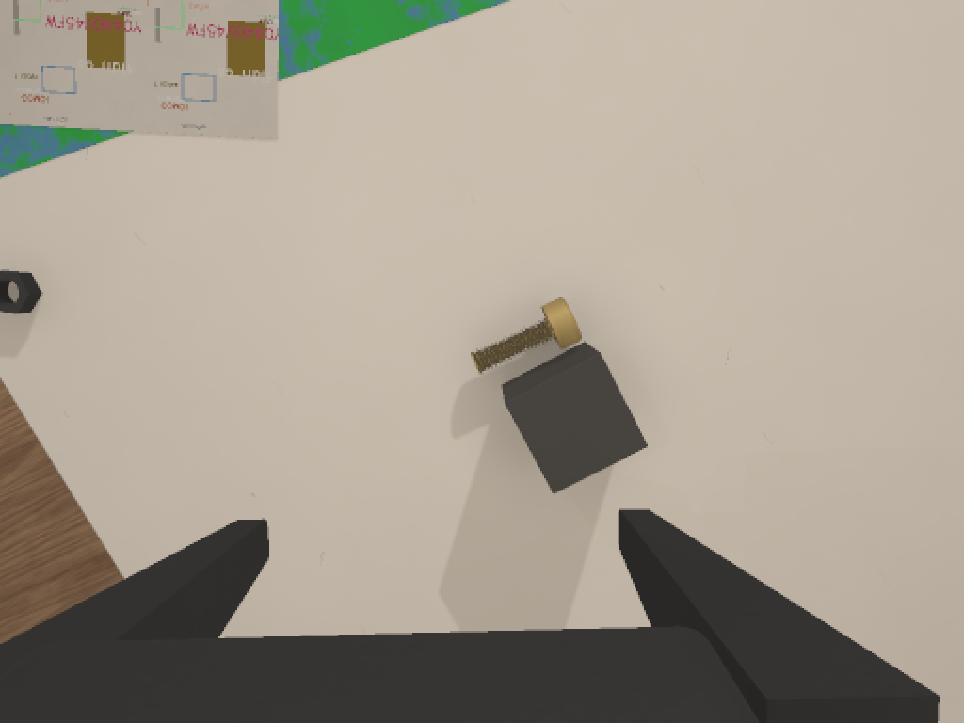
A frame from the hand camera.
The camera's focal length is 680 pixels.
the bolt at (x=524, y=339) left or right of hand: right
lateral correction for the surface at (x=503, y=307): right
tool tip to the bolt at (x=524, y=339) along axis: 0.188 m
